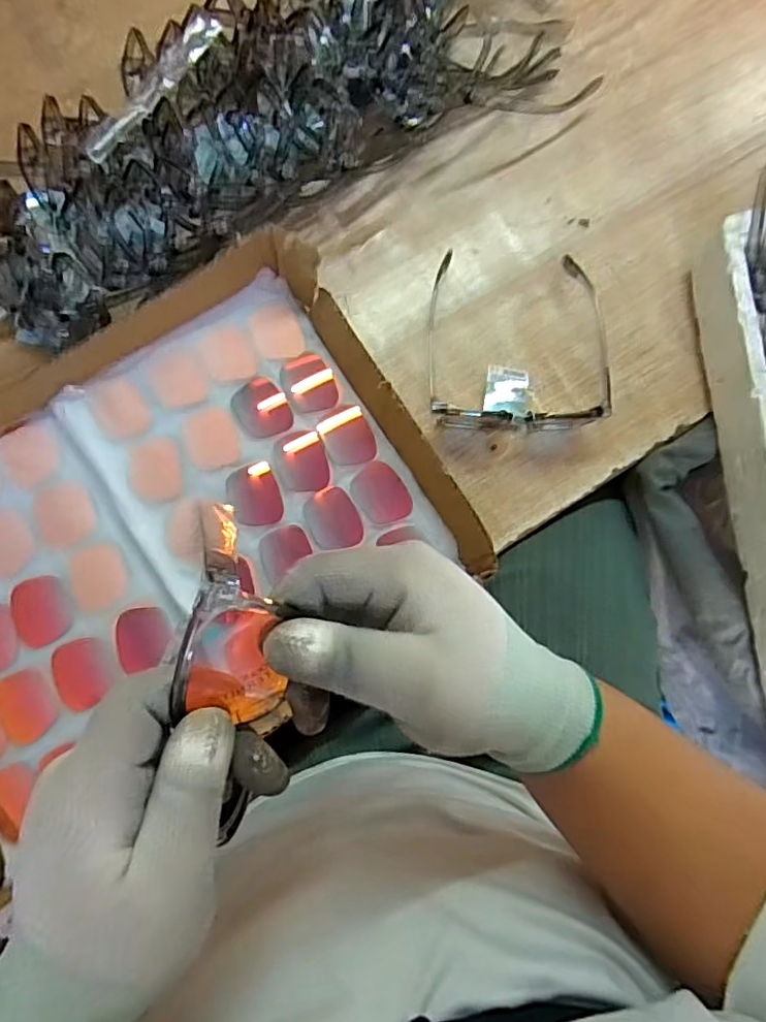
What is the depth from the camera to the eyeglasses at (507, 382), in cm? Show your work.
Edges: (426, 340), (607, 340)
Real span across the view: about 15.0 cm
Span in pixels = 607 - 426 = 181 px
Focal length: about 600 px
Distance = focal length * real span / span in pixels = 600 * 15.0 / 181 = 49.7 cm
